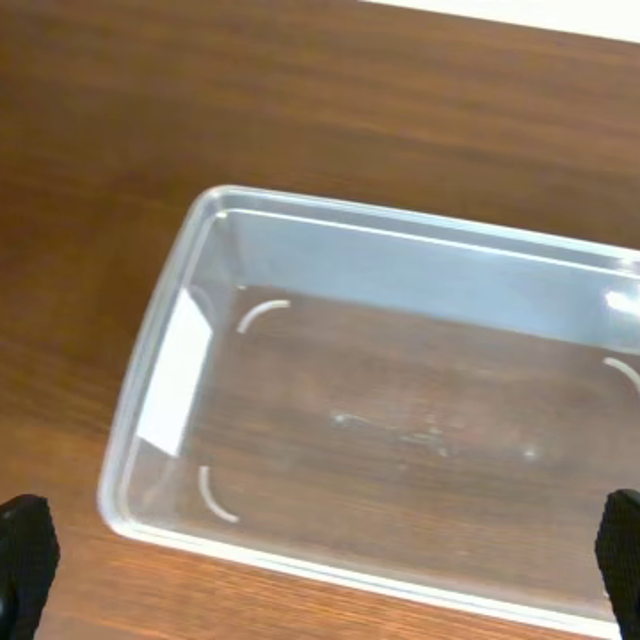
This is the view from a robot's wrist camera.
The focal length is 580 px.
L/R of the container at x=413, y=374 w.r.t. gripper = Right.
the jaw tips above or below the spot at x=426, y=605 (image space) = Above.
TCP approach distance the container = 25.7 centimeters.
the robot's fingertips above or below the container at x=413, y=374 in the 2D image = Below.
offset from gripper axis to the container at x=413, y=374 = Right 5.4 centimeters, then down 12.7 centimeters.
